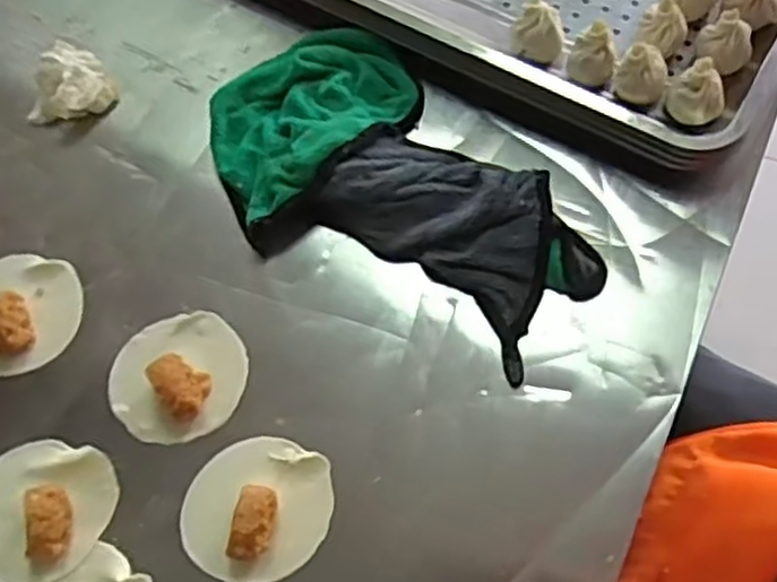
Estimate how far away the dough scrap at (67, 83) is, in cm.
56.8
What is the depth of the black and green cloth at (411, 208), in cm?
53.4
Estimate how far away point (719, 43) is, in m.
0.541
